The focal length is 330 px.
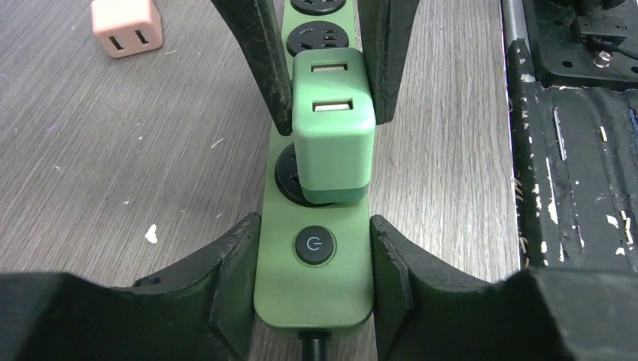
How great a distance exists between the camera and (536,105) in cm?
20.4

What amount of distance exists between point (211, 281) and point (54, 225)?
156 mm

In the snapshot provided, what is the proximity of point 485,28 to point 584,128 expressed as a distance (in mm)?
99

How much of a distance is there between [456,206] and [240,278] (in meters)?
0.12

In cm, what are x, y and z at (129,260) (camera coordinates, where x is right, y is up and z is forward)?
(-9.9, -4.1, 16.9)

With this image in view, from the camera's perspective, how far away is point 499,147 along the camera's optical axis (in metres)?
0.19

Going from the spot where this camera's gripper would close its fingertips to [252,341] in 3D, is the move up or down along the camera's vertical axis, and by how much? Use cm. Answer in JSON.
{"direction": "down", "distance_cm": 5.5}

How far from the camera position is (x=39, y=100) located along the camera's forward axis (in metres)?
0.22

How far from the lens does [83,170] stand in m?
0.20

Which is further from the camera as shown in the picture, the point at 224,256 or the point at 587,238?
the point at 587,238

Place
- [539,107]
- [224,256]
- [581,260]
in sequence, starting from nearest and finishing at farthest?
[224,256]
[581,260]
[539,107]

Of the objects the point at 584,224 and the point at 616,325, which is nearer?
the point at 616,325

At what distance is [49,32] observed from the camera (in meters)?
0.26

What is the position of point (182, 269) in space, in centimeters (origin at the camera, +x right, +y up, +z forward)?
(-3.5, -2.3, 8.4)

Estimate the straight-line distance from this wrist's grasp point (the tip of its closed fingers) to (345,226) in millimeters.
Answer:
22

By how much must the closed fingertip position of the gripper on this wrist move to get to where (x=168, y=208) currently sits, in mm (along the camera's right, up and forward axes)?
(-82, 3, 32)

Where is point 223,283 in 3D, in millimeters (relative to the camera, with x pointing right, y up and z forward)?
(-26, -28, 90)

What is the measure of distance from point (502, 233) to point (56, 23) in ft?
1.18

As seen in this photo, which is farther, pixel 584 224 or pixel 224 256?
pixel 584 224

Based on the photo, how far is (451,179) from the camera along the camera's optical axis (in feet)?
0.60

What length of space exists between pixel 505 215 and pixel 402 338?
116mm

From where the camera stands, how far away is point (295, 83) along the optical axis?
106 mm

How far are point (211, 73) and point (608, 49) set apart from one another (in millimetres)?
268

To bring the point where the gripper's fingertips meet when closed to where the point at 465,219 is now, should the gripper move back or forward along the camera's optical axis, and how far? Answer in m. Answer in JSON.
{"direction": "forward", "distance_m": 0.023}

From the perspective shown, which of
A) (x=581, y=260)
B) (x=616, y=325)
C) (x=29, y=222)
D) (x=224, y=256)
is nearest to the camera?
(x=616, y=325)

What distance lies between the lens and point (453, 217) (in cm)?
17.3

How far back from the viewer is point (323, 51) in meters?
0.11
